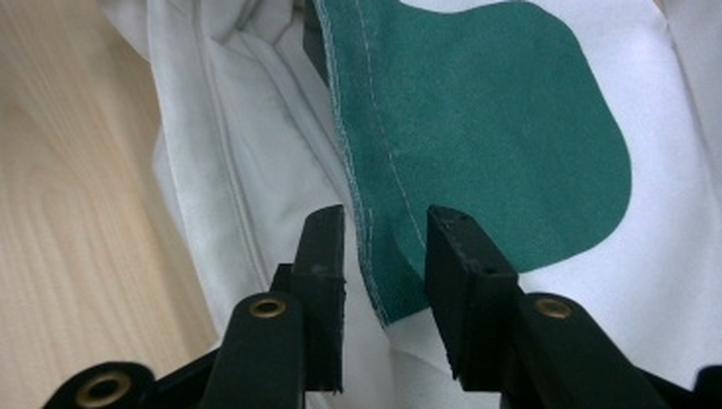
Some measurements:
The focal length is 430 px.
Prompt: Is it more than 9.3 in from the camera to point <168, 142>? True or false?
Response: False.

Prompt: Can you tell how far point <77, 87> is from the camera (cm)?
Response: Close to 21.7 cm.

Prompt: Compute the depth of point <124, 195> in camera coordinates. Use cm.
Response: Depth: 20.0 cm.

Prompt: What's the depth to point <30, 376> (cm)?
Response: 16.3 cm from the camera.

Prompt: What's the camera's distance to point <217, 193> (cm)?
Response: Estimated at 17.0 cm.

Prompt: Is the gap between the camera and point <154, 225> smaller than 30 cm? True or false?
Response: True.

